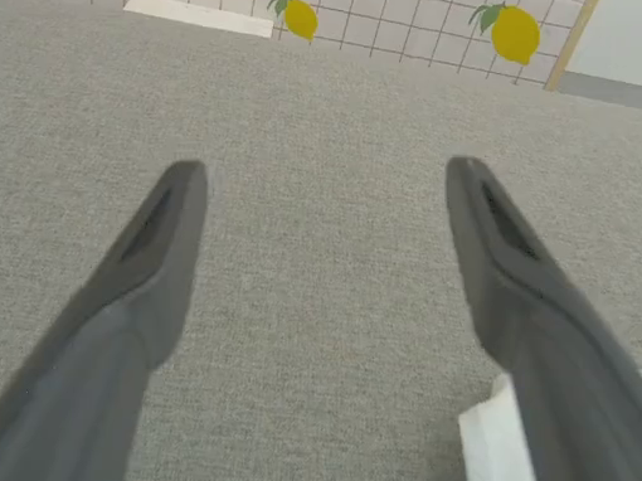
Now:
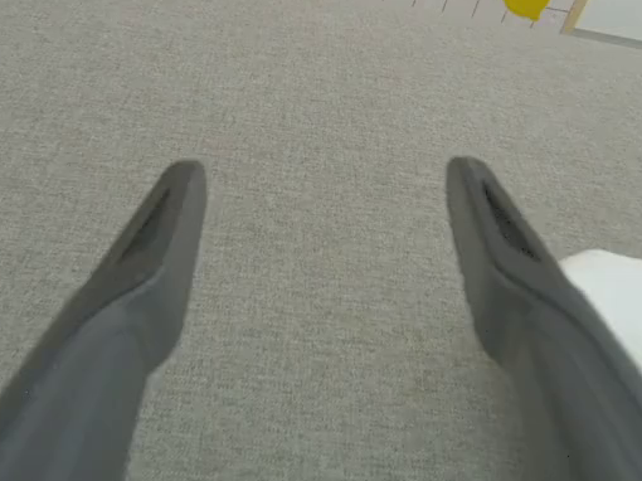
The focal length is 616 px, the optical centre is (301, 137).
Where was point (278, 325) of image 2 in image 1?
[249, 421]
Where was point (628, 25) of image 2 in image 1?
[618, 68]
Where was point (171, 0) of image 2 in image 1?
[156, 59]
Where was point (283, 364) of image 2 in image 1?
[252, 465]
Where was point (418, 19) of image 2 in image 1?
[404, 78]
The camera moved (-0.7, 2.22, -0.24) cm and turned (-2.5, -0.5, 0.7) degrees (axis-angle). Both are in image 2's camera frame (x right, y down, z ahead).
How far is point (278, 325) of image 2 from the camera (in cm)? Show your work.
Match in image 1: (249, 421)
Lens distortion: small
With the camera's turn undone = (249, 421) rotated by (2.5, 0.5, -0.7) degrees = (259, 389)
Disparity in y = 389 - 325 = 64 px
Pixels from centre = 389 - 137 = 252 px
Depth = (focal length * move down - pixels from centre * move ahead) / disparity = (616 * 2.22 - 252 * (-0.24)) / 64 = (1367.52 - (-60.48)) / 64 = 1428 / 64 = 22.3 cm
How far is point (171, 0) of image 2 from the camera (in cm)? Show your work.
Match in image 1: (156, 59)
Lens distortion: small
With the camera's turn undone = (156, 59) rotated by (2.5, 0.5, -0.7) degrees = (160, 33)
Disparity in y = 33 - 0 = 33 px
Pixels from centre = 33 - 137 = -104 px
Depth = (focal length * move down - pixels from centre * move ahead) / disparity = (616 * 2.22 - (-104) * (-0.24)) / 33 = (1367.52 - 24.96) / 33 = 1342.56 / 33 = 40.7 cm
